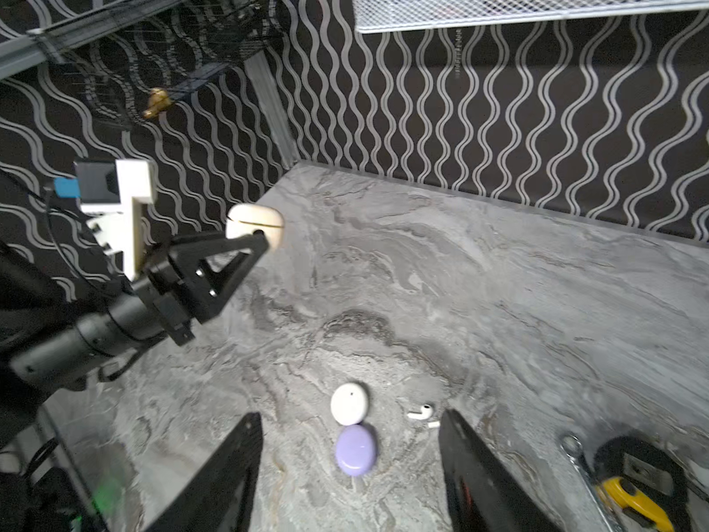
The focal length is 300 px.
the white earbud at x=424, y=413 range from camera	37.5cm
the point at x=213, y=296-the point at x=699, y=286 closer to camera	the point at x=213, y=296
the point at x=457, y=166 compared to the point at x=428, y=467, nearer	the point at x=428, y=467
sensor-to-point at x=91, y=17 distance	44.5cm
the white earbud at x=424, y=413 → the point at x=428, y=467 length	5.3cm
